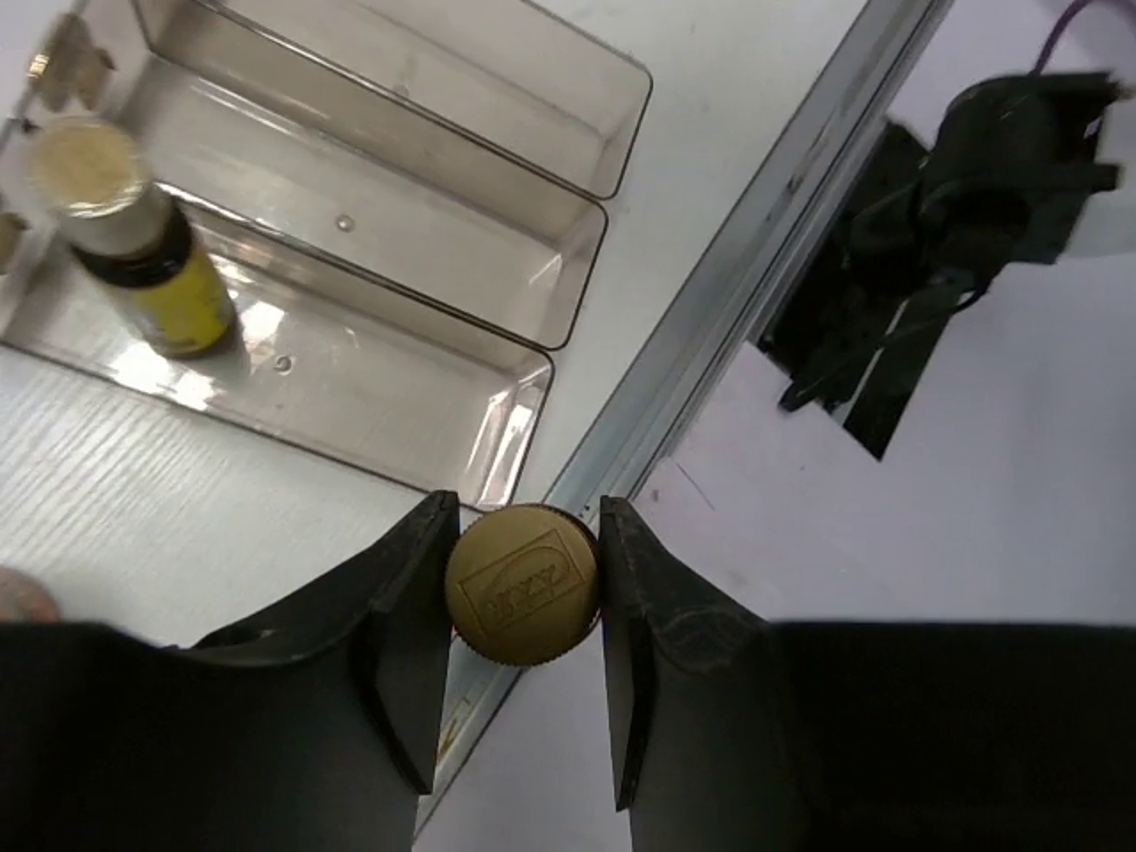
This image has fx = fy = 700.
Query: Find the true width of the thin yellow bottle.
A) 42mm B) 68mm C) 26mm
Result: C) 26mm
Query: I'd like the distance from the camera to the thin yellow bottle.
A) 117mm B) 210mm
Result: A) 117mm
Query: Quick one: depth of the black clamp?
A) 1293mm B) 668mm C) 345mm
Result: C) 345mm
